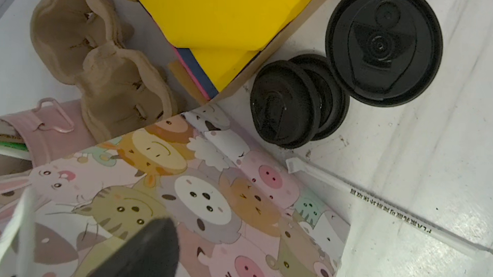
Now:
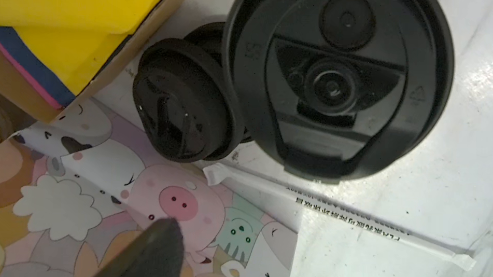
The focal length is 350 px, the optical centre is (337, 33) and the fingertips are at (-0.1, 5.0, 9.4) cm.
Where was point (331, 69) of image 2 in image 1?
[379, 35]
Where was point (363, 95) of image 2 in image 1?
[395, 49]
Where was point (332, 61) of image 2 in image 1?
[380, 32]
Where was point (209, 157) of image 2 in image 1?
[294, 143]
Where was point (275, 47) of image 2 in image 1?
[353, 27]
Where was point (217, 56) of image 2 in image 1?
[307, 71]
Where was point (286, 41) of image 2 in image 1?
[358, 23]
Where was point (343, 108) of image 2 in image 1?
[385, 55]
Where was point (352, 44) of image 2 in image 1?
[389, 25]
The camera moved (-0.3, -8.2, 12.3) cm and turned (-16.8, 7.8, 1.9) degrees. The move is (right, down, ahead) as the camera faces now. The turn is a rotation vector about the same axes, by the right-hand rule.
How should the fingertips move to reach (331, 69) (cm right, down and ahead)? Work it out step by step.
Match in image 1: (379, 35)
Lens distortion: small
Without the rotation = (379, 35) rotated by (16.8, -7.8, -1.9) degrees = (330, -71)
Disparity in y = -71 - 69 = -140 px
Pixels from centre = -71 - 33 = -104 px
Depth = (focal length * move down - pixels from centre * move ahead) / disparity = (350 * (-8.2) - (-104) * 12.3) / (-140) = (-2870 - (-1279.2)) / (-140) = -1590.8 / (-140) = 11.4 cm
Right of the camera = (x - centre x) * depth / focal length = (331 - 337) * 11.4 / 350 = -0.2 cm
Down from the camera = (y - centre y) * depth / focal length = (69 - 33) * 11.4 / 350 = 1.2 cm
From the fingertips = (right, down, depth) - fingertips = (-0.2, 1.2, 11.4) - (-0.1, 5.0, 9.4) = (-0.1, -3.8, 2.0) cm
Between the fingers? no
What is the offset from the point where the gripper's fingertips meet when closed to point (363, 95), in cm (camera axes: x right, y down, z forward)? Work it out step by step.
Match in image 1: (395, 49)
Lens distortion: small
Without the rotation = (395, 49) rotated by (16.8, -7.8, -1.9) degrees = (346, -56)
Disparity in y = -56 - 95 = -151 px
Pixels from centre = -56 - 33 = -89 px
Depth = (focal length * move down - pixels from centre * move ahead) / disparity = (350 * (-8.2) - (-89) * 12.3) / (-151) = (-2870 - (-1094.7)) / (-151) = -1775.3 / (-151) = 11.8 cm
Right of the camera = (x - centre x) * depth / focal length = (363 - 337) * 11.8 / 350 = 0.9 cm
Down from the camera = (y - centre y) * depth / focal length = (95 - 33) * 11.8 / 350 = 2.1 cm
From the fingertips = (right, down, depth) - fingertips = (0.9, 2.1, 11.8) - (-0.1, 5.0, 9.4) = (1.0, -2.9, 2.4) cm
Between the fingers? no
